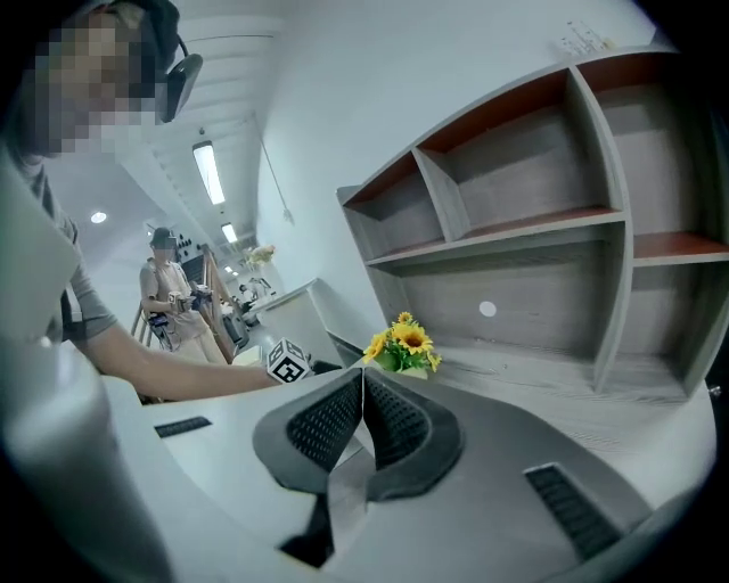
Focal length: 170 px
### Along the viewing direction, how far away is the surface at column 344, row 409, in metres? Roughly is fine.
0.08 metres.

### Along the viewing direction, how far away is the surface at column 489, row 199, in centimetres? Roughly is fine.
18 centimetres.

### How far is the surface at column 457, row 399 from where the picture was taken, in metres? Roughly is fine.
0.07 metres.

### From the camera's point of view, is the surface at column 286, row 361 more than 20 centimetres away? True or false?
True.

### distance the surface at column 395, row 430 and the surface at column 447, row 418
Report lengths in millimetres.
31 millimetres.

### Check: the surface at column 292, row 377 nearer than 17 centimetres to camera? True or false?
False.

